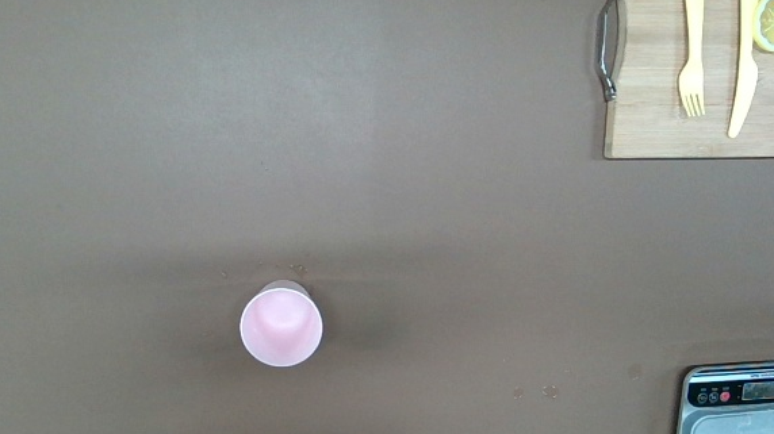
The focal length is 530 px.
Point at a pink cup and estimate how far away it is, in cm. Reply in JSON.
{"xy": [282, 322], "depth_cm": 51.9}
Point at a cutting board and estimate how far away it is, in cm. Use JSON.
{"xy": [648, 125], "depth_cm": 55.3}
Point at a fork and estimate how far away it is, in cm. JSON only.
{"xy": [690, 79], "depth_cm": 53.8}
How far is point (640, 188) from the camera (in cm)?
57.9
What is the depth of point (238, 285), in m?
0.559
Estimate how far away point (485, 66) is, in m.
0.533
